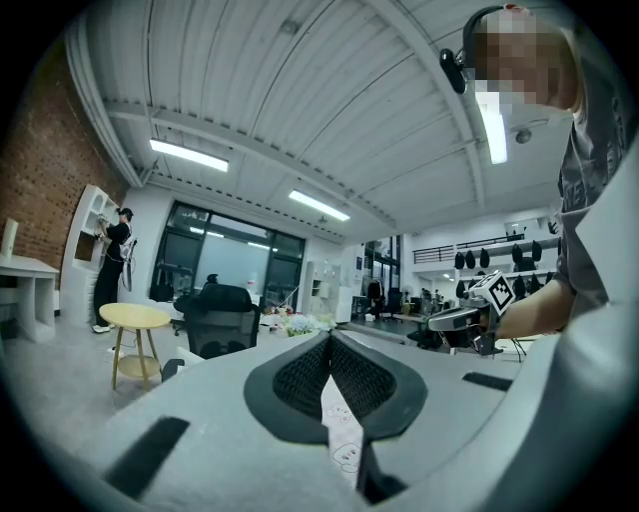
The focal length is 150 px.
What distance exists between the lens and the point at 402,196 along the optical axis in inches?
100.24

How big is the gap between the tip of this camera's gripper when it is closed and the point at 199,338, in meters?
1.07

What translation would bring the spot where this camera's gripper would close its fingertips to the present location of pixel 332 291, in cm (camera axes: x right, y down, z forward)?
(22.3, 88.8, 387.7)

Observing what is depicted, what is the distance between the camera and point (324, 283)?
12.497 ft

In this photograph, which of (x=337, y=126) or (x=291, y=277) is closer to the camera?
(x=337, y=126)

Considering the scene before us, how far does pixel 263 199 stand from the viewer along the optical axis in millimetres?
3178

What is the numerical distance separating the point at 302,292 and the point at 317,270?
72.6cm

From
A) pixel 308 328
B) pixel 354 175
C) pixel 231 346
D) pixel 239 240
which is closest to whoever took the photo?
pixel 308 328

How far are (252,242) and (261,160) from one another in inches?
85.94

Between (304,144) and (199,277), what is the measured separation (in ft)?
11.05

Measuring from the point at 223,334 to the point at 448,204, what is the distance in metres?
3.86

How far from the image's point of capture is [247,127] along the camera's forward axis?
144.5 centimetres

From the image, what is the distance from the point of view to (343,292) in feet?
13.87

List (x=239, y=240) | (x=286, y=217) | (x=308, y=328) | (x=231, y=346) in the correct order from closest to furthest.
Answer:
1. (x=308, y=328)
2. (x=231, y=346)
3. (x=239, y=240)
4. (x=286, y=217)

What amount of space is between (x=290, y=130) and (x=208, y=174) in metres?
1.97

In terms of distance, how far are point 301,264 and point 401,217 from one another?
2.94 meters

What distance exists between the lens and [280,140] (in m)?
1.68

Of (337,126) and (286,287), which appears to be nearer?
(337,126)

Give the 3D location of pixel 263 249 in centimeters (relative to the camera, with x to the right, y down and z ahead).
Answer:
(-161.6, -18.4, 382.0)

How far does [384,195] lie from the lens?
2615mm

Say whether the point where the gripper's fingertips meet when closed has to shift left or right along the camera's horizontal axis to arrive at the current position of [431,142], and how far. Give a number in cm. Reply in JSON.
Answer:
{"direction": "right", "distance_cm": 130.8}

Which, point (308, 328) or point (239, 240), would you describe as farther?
point (239, 240)

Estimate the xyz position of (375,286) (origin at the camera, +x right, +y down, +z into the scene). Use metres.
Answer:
(1.936, 1.130, 5.463)

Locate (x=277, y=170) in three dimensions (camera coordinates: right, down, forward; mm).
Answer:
(-788, -1433, 2262)

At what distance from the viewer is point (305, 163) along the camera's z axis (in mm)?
2074

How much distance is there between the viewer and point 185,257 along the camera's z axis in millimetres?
2652

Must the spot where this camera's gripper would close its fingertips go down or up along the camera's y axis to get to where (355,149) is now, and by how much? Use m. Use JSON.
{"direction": "up", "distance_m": 1.467}
